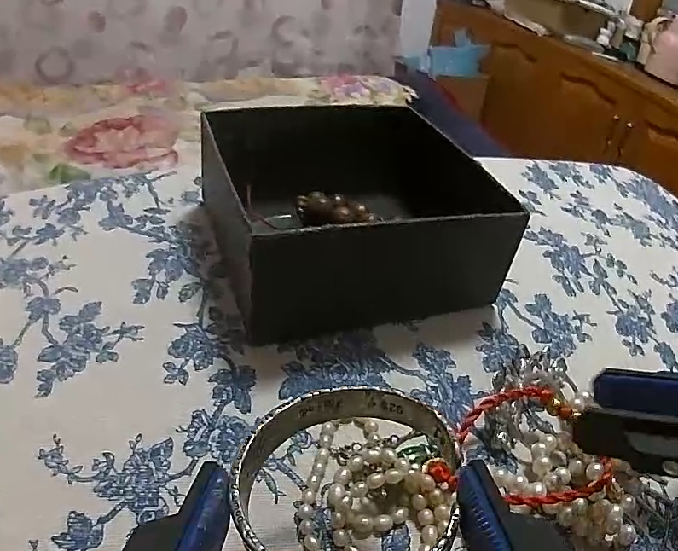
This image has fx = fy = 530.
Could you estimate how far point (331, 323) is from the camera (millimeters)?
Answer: That's 225 mm.
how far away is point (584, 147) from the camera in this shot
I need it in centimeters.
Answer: 152.7 cm.
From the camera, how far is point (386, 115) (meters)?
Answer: Maybe 0.311 m.
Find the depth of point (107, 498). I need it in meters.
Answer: 0.154 m.
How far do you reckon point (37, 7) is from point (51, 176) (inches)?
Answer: roughly 47.6 in
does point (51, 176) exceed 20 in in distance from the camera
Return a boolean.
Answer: true
